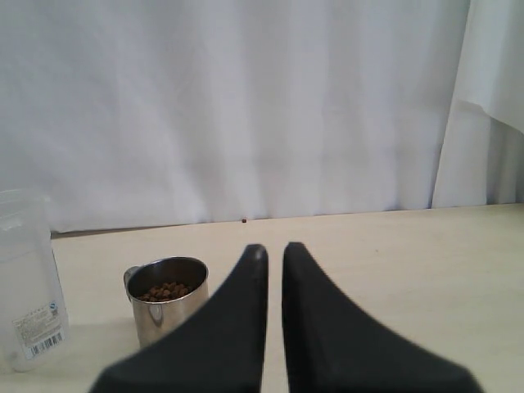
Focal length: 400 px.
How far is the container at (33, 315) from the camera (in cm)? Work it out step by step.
Real size ≈ 17.8 cm
Edges: (34, 192), (34, 367)
Size in pixels = 367 - 192 = 175 px
Depth = focal length · real size / size in pixels = 400 · 17.8 / 175 = 40.7 cm
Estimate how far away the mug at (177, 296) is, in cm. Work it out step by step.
Real size ≈ 7.3 cm
Edges: (133, 308), (207, 289)
Size in pixels = √((207 - 133)² + (308 - 289)²) = 76 px
Depth = focal length · real size / size in pixels = 400 · 7.3 / 76 = 38.4 cm
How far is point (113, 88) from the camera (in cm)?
63.5
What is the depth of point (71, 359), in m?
0.43
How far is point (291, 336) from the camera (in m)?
0.10
